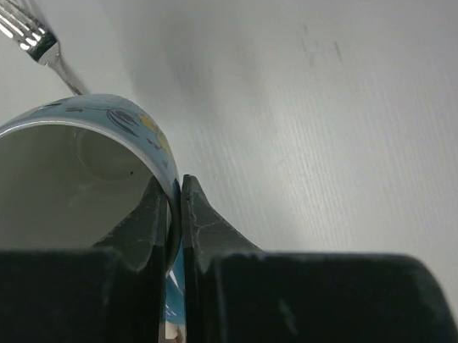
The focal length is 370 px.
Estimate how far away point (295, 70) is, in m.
0.27
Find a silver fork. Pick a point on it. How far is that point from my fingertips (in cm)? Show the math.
Where the fingertips would meet: pixel (174, 182), depth ≈ 15.0 cm
Silver fork: pixel (14, 20), depth ≈ 28.3 cm
Ahead = object depth - fingertip depth = 28.3 - 15.0 = 13.3 cm
Right of the fingertips ≈ -12.5 cm
Down from the fingertips ≈ -11.0 cm
Straight-line distance = √(ahead² + right² + down²) = √(13.3² + (-12.5)² + (-11.0)²) = 21.3 cm
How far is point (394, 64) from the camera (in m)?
0.26
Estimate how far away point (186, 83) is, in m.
0.28
